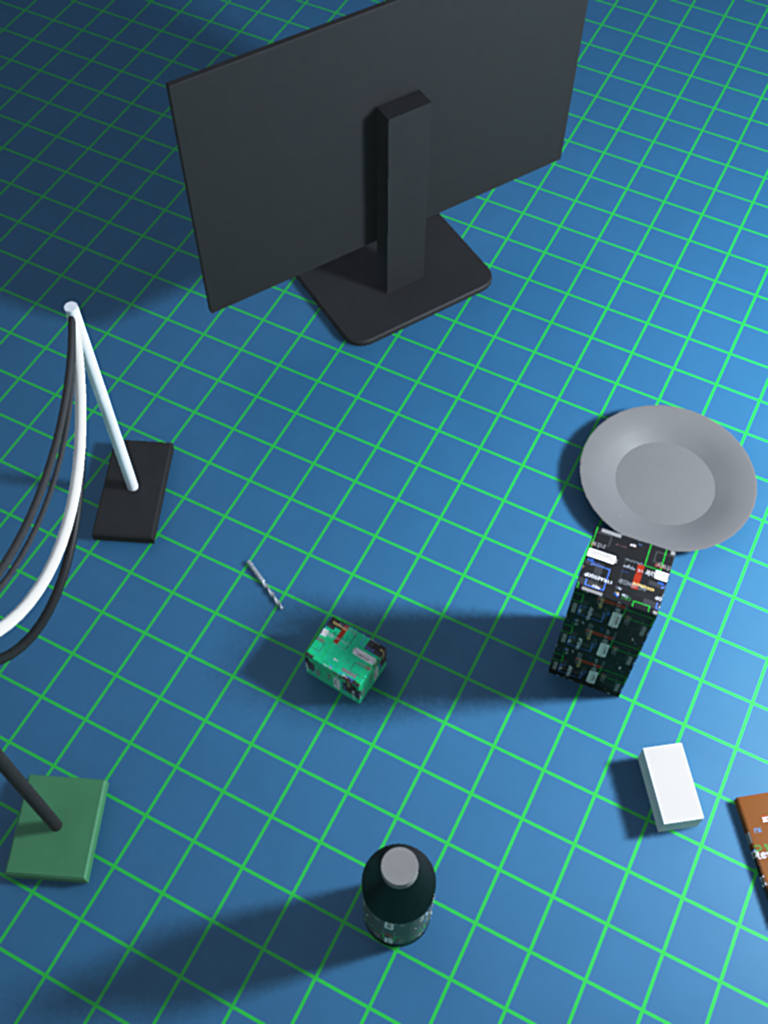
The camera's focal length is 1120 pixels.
What is the depth value of the box at (345, 659)? In centimeters, please. Digits only. -> 112.3
The block at (670, 787): more than 200 centimetres from the lens or not? -> Nope
So how far away from us is the monitor at (371, 151) in this picture? In centimeters, please. Digits only. -> 125.8
From the camera's point of view, is the spot at pixel (639, 644) more than 190 centimetres away? -> Nope
